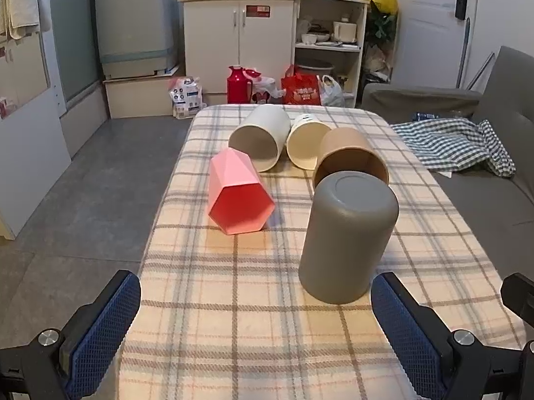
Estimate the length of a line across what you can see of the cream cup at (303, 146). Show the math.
Actual size ≈ 7.3 cm
Edge pixels: (295, 166), (315, 119)
Size in pixels = √((315 - 295)² + (166 - 119)²) = 51 px
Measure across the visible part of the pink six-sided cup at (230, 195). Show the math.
Actual size ≈ 6.1 cm
Edge pixels: (206, 209), (259, 179)
Size in pixels = √((259 - 206)² + (209 - 179)²) = 61 px
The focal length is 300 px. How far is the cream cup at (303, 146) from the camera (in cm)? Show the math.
Distance = focal length · actual size / size in pixels = 300 · 7.3 / 51 = 42.9 cm
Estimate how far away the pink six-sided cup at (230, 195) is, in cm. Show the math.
Distance = focal length · actual size / size in pixels = 300 · 6.1 / 61 = 30.0 cm
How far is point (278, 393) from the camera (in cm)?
18.4
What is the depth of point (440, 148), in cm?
86.5
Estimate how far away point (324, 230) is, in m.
0.219
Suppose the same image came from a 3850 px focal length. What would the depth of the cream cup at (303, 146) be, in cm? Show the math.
Distance = focal length · actual size / size in pixels = 3850 · 7.3 / 51 = 551.1 cm
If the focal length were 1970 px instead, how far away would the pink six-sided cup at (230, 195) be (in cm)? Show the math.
Distance = focal length · actual size / size in pixels = 1970 · 6.1 / 61 = 197.0 cm
